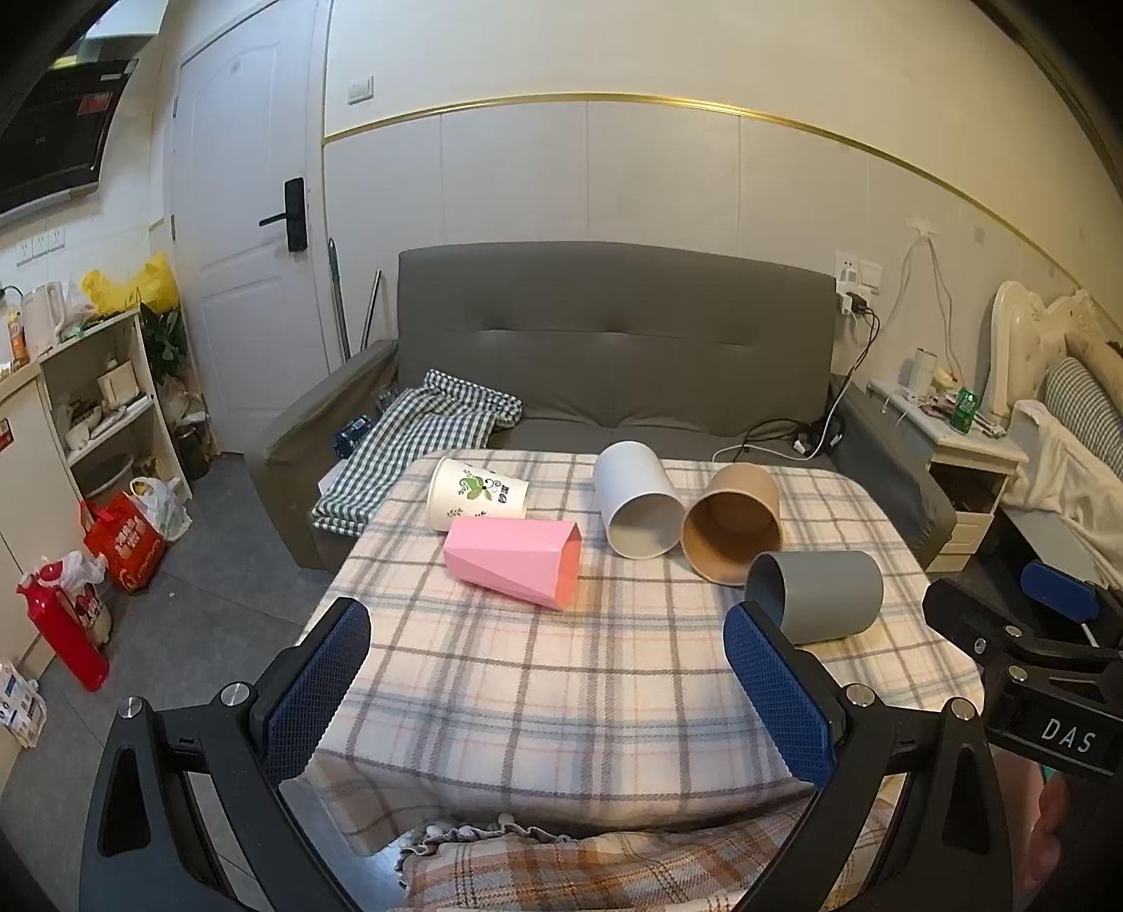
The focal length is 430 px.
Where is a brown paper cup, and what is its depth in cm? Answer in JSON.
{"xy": [735, 520], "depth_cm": 37.9}
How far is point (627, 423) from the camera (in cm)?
105.4
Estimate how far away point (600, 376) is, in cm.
102.6
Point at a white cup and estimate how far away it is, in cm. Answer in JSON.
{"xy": [462, 489], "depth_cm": 36.0}
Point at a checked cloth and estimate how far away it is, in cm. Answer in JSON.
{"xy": [450, 413], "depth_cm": 96.7}
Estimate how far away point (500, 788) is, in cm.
20.0
